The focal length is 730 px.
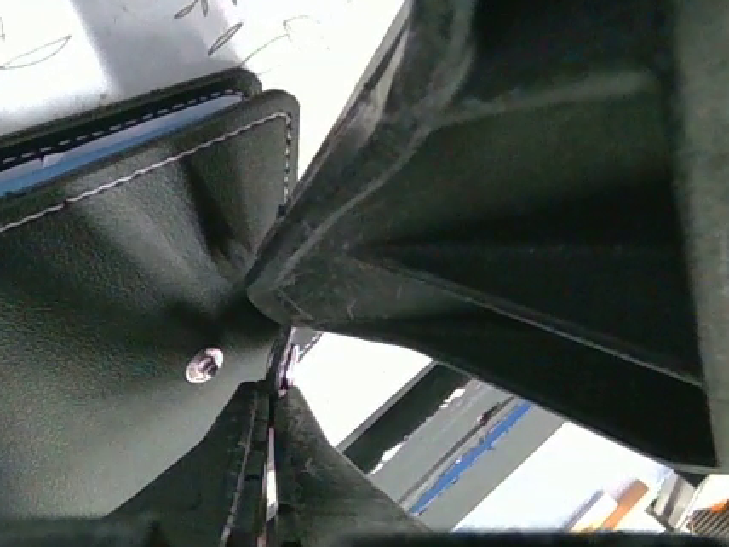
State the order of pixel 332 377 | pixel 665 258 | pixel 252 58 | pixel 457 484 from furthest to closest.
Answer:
pixel 457 484
pixel 332 377
pixel 252 58
pixel 665 258

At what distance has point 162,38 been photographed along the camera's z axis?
0.394ft

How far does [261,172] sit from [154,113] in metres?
0.021

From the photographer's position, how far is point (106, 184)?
0.107 meters

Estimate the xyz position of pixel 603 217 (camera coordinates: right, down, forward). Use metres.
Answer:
(0.026, -0.006, 0.084)

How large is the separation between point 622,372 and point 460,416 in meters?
0.206

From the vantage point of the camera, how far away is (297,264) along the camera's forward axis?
113mm

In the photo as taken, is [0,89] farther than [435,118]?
Yes

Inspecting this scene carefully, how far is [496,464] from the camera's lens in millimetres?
358

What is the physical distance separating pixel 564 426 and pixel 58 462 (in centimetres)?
31.9

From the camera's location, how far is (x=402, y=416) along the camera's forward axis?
268 mm

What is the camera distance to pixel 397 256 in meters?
0.101

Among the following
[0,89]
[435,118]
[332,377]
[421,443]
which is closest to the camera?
[435,118]

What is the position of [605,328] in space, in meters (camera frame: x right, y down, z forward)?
(0.026, 0.006, 0.085)

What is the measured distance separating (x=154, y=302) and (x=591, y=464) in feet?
1.377

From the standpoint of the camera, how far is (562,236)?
0.088 m

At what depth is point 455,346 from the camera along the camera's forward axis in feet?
0.376

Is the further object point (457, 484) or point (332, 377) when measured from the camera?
point (457, 484)

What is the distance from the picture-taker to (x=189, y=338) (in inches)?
5.42

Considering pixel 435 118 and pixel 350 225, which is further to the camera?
pixel 350 225

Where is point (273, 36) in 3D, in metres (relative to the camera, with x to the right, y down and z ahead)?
(-0.017, -0.043, 0.135)

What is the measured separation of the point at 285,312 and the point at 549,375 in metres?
0.047
